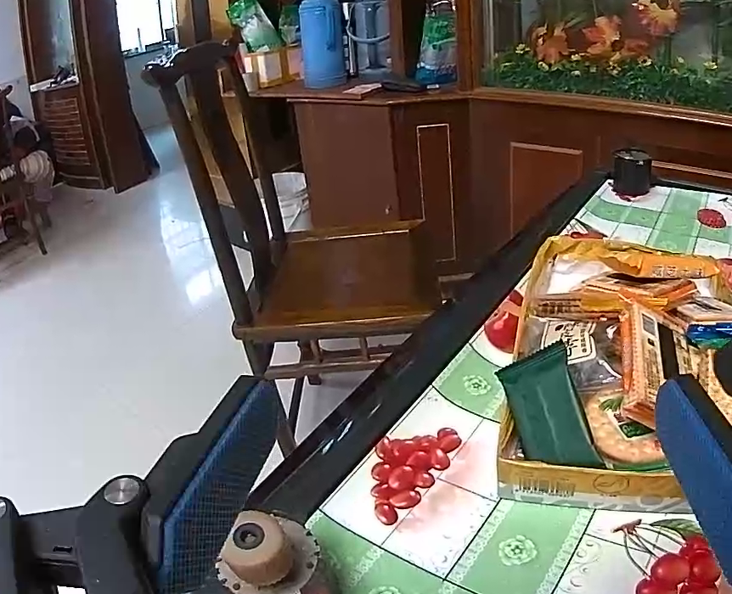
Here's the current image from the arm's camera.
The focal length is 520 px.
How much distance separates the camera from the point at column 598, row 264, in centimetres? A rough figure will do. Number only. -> 48
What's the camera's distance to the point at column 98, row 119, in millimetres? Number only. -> 3177
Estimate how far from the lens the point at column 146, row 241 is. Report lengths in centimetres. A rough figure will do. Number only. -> 261
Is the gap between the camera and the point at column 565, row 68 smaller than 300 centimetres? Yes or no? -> Yes.
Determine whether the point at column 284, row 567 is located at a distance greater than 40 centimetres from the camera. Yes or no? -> No.
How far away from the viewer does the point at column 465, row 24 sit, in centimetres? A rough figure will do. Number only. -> 137
